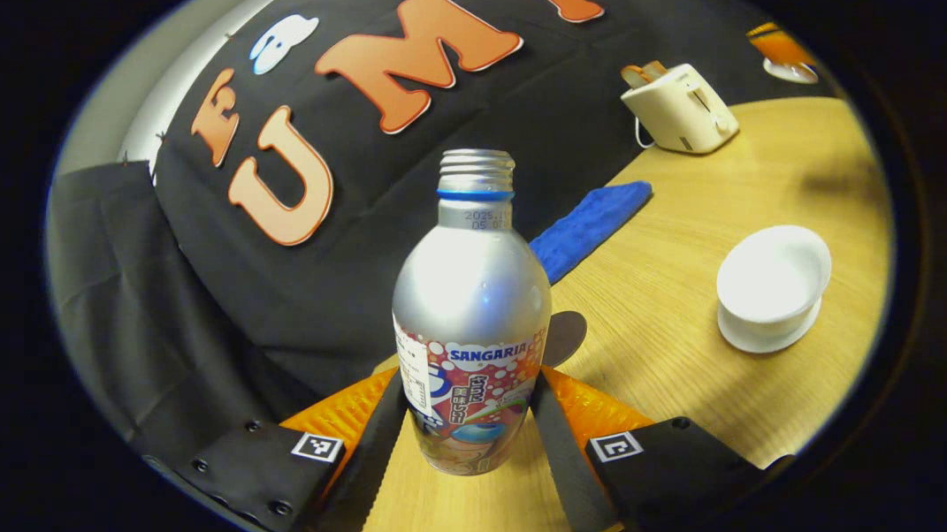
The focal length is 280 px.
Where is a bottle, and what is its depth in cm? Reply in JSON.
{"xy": [472, 304], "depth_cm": 8.6}
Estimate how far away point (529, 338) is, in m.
0.092
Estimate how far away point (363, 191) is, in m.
0.507
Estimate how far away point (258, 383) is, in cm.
51.1
